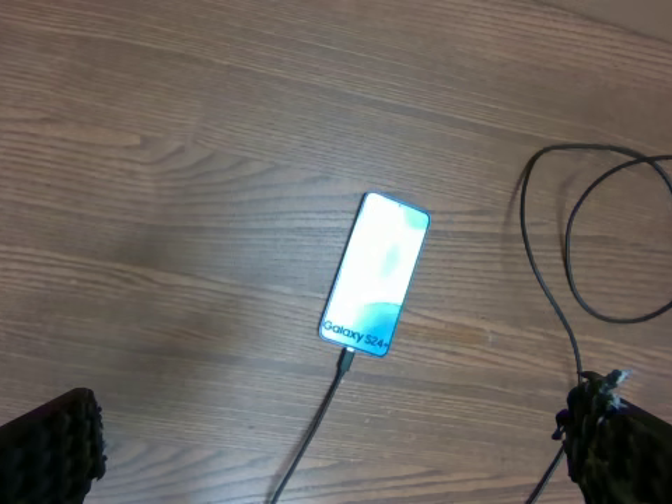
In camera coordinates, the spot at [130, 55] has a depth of 428 mm.
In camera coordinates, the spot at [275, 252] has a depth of 451 mm.
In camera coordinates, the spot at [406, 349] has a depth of 479 mm.
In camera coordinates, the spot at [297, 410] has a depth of 449 mm.
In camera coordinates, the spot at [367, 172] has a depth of 477 mm.
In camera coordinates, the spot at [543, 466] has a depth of 511 mm.
